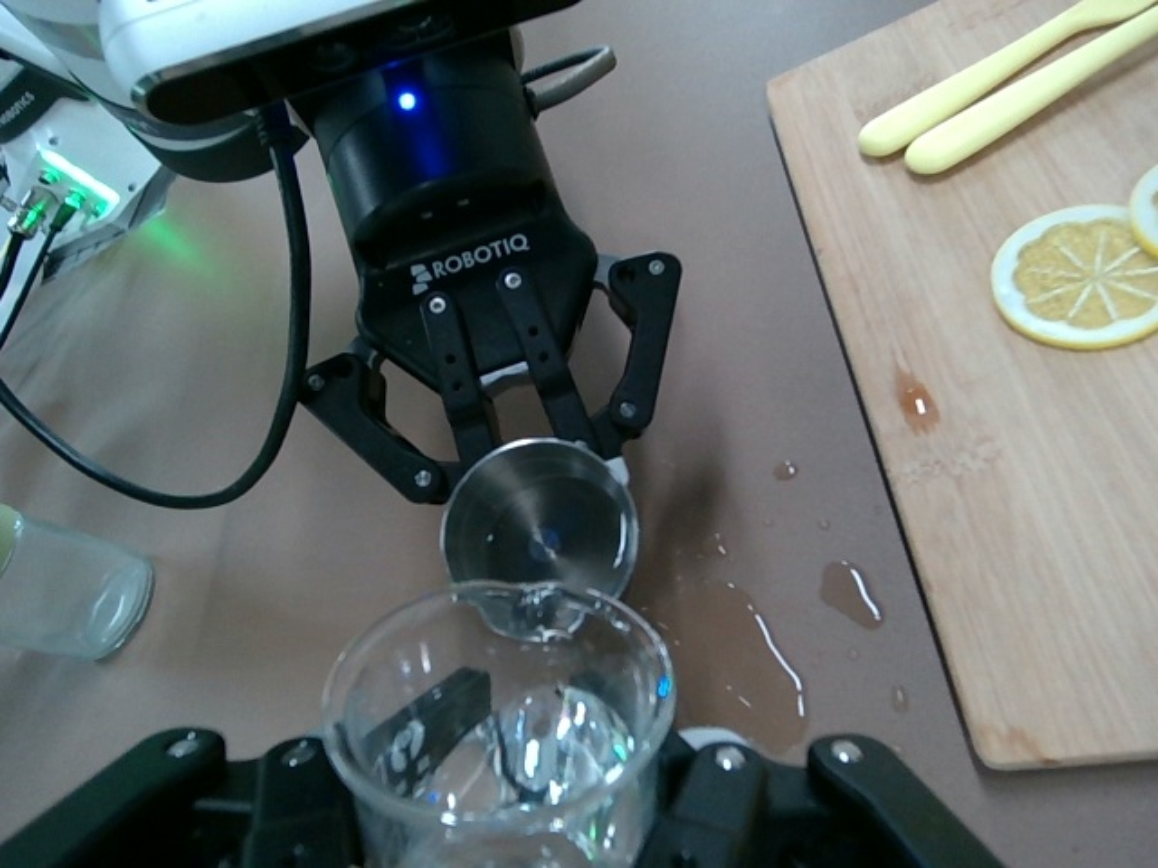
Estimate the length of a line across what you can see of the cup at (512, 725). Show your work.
Physical size: about 5.5 cm
Edge pixels: (324, 725), (670, 725)
Size in pixels = 670 - 324 = 346 px
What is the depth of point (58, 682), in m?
0.45
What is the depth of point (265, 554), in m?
0.41
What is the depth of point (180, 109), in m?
0.17
